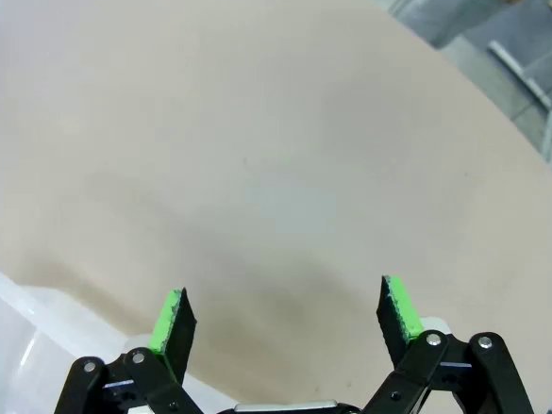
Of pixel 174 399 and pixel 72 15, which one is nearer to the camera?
pixel 174 399

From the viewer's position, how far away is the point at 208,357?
22.9cm

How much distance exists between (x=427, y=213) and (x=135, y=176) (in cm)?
23.3

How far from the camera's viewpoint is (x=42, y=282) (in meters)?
0.216

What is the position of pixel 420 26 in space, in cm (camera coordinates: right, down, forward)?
(39.4, -49.3, 78.7)

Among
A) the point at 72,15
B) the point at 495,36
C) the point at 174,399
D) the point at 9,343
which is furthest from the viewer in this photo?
the point at 495,36

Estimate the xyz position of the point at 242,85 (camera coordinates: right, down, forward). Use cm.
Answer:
(-2.7, -9.5, 25.6)

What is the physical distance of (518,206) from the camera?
28.6 cm

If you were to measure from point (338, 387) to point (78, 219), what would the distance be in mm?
237

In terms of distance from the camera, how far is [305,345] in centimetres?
24.0

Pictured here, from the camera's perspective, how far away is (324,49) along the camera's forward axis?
271 millimetres

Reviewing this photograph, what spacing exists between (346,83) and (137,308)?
24.2 centimetres

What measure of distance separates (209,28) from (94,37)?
10.2cm

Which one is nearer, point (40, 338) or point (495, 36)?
point (40, 338)

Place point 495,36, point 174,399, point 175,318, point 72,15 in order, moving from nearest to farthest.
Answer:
point 174,399
point 175,318
point 72,15
point 495,36

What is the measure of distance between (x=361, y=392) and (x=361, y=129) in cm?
21.4

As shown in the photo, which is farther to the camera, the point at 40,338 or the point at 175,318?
the point at 40,338

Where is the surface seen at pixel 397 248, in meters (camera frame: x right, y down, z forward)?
(0.097, 0.033, 0.259)

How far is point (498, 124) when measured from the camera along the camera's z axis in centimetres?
29.3

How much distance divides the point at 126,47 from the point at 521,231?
1.333 ft

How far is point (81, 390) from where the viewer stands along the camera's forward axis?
7.7 centimetres

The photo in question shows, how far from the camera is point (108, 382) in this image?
0.283 ft

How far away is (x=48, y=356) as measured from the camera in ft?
0.687
